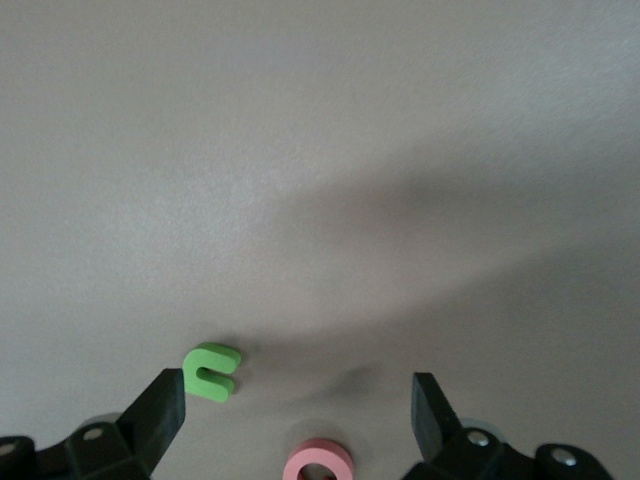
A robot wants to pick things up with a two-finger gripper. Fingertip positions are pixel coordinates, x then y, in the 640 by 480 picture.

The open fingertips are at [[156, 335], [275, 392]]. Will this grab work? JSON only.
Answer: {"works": true}

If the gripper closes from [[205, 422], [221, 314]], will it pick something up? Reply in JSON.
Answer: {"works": true}

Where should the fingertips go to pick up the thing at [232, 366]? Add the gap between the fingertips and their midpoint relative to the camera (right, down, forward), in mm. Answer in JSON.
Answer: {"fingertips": [[174, 336], [252, 404]], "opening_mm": 50, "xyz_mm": [-52, 60, 184]}

